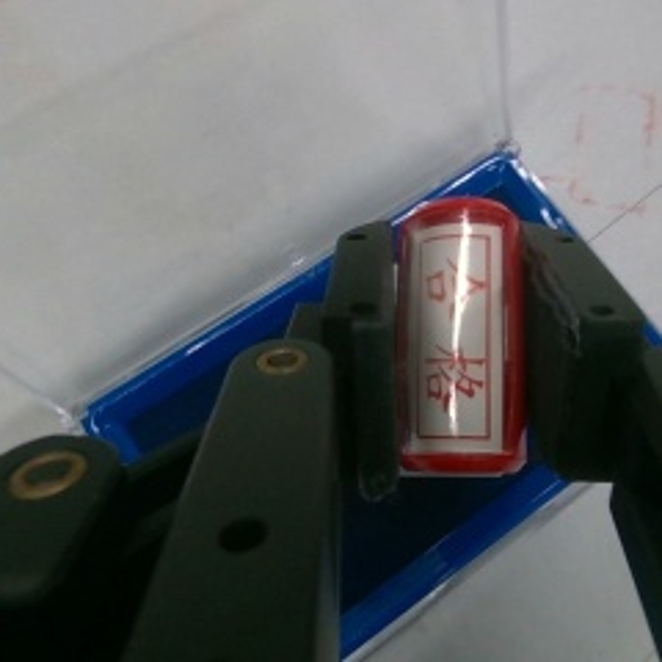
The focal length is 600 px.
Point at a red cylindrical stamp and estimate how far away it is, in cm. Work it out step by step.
Pixel: (459, 279)
Edge pixels: (460, 199), (460, 473)
Apparent size = 473 - 199 = 274 px
True size ~ 4.7 cm
Distance = focal length * true size / apparent size = 600 * 4.7 / 274 = 10.3 cm
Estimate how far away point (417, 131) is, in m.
0.186
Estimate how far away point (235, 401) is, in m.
0.072
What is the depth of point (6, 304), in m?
0.166
